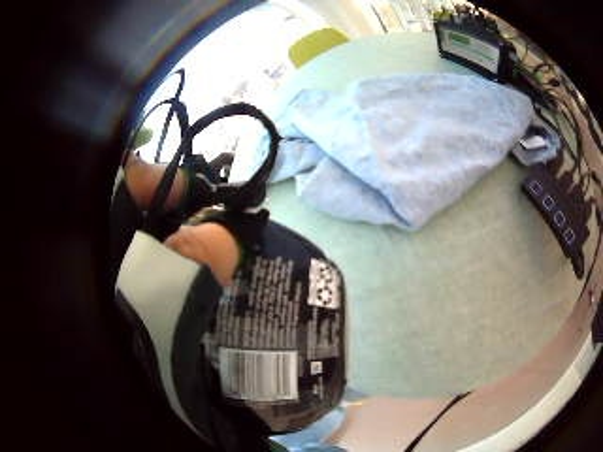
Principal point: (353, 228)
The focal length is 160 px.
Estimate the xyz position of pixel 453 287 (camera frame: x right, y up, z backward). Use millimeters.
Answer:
(94, -56, -119)

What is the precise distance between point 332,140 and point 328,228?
97mm

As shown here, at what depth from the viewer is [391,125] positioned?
0.132 m

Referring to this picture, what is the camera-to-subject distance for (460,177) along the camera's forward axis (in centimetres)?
10.6

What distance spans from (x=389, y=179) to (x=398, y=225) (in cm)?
4.0

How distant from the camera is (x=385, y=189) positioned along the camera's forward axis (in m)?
0.124

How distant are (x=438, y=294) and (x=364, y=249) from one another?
0.087 metres

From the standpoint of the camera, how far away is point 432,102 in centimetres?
11.5

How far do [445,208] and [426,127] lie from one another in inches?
3.22

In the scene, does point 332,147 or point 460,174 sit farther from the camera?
point 332,147

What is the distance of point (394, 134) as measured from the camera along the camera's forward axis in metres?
0.129

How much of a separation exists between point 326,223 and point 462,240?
14.2 cm

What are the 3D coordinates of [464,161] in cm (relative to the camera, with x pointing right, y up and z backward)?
(9.6, 5.8, -10.3)

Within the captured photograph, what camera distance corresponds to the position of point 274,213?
0.681ft

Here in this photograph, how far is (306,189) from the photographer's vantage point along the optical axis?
0.161 m

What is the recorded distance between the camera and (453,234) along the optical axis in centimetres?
12.5

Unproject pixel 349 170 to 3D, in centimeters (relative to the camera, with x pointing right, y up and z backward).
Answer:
(-0.4, 5.6, -14.4)

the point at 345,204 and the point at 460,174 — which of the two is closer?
the point at 460,174

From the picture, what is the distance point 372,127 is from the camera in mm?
137

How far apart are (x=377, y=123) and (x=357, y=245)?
13.1 cm
